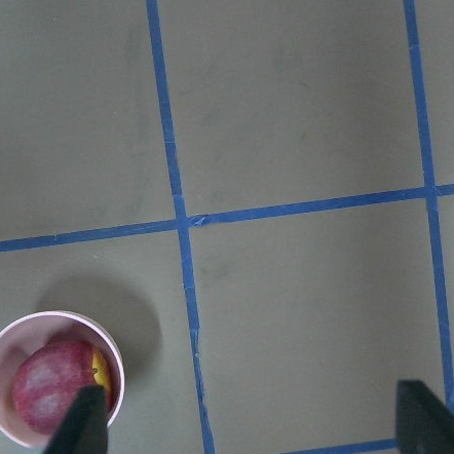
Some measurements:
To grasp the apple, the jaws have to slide left.
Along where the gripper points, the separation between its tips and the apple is 21.4 cm.
